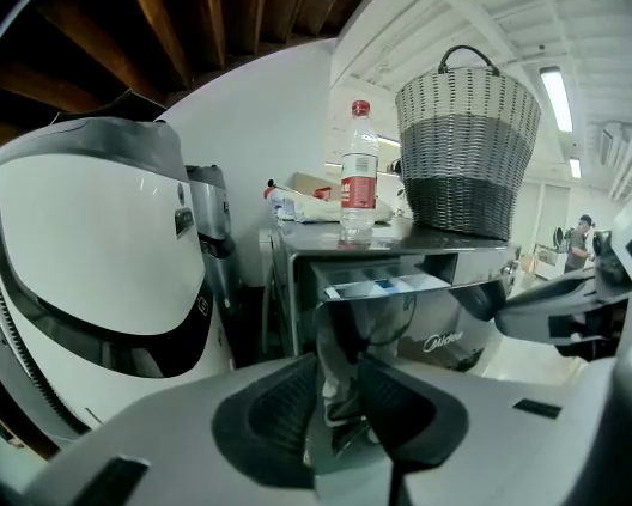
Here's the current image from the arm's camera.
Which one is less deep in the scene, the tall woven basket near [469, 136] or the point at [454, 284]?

point at [454, 284]

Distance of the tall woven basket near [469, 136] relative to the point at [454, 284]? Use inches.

14.2

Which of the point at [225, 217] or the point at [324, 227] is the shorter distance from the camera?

point at [324, 227]

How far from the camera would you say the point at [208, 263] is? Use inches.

36.0

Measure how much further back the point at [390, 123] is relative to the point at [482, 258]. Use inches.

104.0

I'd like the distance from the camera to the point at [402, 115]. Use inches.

16.7

